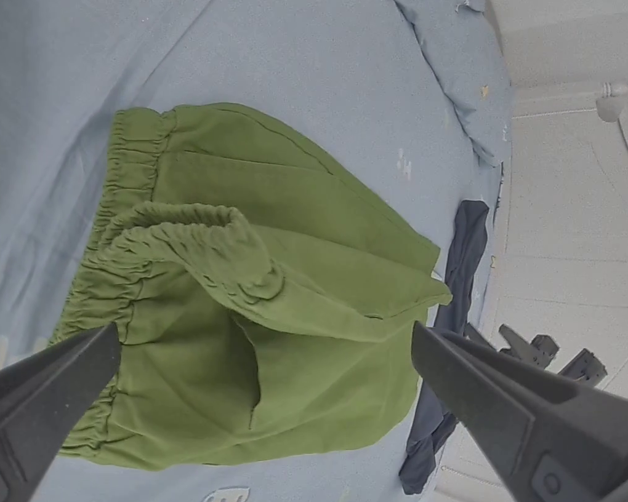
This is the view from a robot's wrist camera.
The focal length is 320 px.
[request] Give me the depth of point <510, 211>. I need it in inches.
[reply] It's roughly 39.7 inches from the lens.
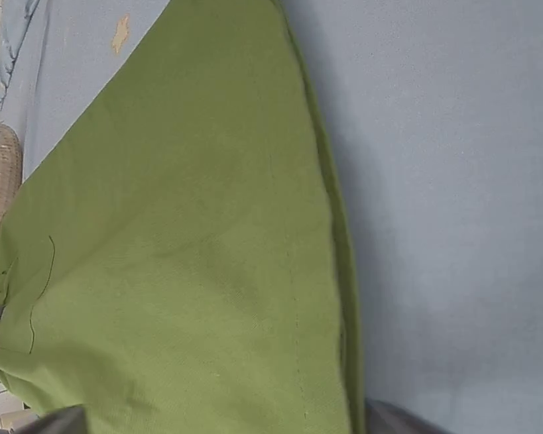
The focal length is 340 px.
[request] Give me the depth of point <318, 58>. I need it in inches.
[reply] It's roughly 4.7 inches from the lens.
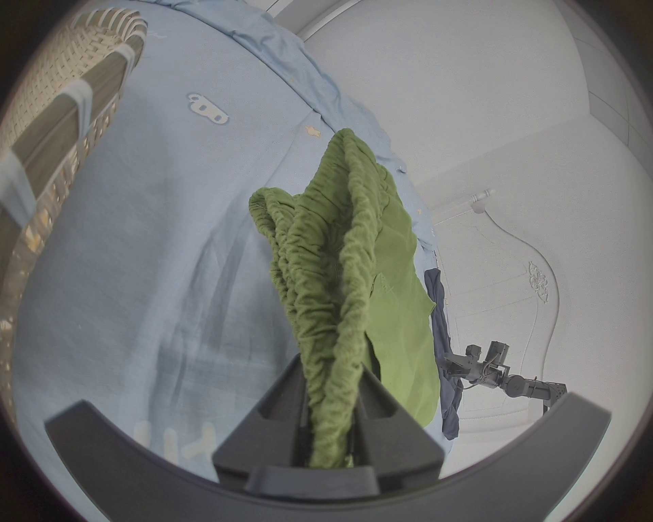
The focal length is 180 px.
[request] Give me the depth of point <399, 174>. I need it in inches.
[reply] It's roughly 21.5 inches from the lens.
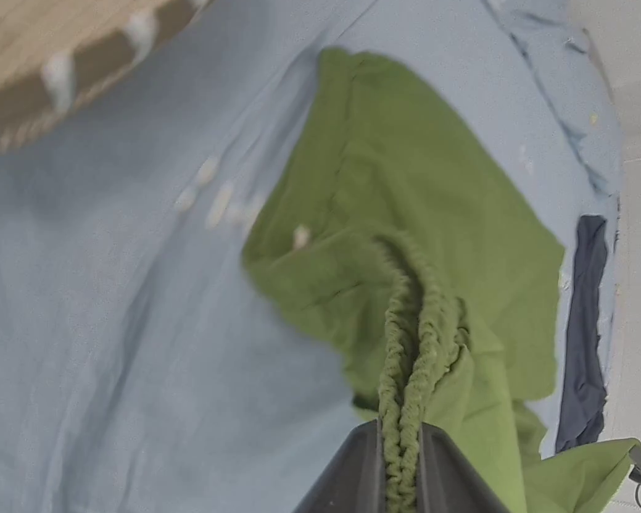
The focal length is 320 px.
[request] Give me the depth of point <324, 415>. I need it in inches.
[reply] It's roughly 8.2 inches from the lens.
